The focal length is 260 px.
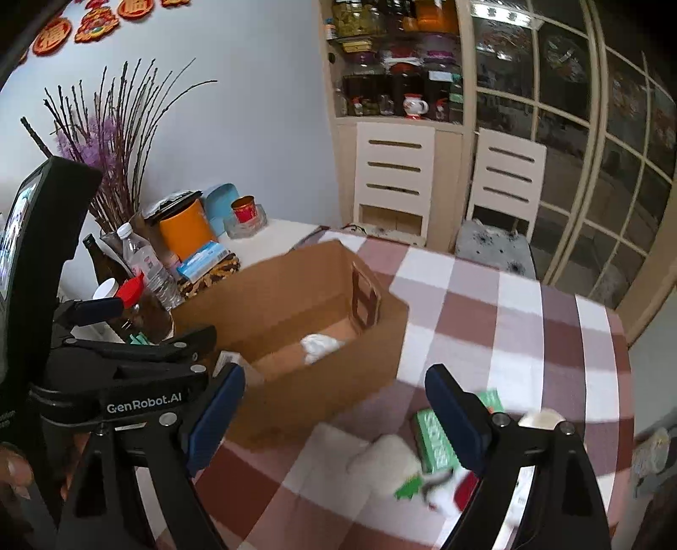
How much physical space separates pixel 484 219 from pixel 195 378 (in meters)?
1.430

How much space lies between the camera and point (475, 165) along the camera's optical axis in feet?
3.325

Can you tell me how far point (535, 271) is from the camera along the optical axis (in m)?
0.856

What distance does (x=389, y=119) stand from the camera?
961 millimetres

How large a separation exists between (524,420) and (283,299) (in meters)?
0.355

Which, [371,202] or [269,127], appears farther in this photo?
[371,202]

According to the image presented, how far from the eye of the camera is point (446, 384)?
0.092 meters

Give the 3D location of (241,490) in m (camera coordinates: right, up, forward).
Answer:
(-0.121, -0.262, 0.254)

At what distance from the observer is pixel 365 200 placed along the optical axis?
3.849 ft

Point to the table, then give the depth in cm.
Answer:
[486, 305], 42.1 cm

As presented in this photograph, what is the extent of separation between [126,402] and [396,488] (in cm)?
30.2

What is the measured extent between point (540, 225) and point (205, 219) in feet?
6.440

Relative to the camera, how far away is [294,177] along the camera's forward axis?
39.77 inches

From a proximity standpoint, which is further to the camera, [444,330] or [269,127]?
[269,127]

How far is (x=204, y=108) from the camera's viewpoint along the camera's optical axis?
556 mm

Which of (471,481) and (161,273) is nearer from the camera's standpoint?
(471,481)

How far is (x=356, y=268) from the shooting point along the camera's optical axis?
0.994 feet

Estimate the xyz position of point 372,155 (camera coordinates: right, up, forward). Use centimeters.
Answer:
(17.7, 61.0, 103.5)
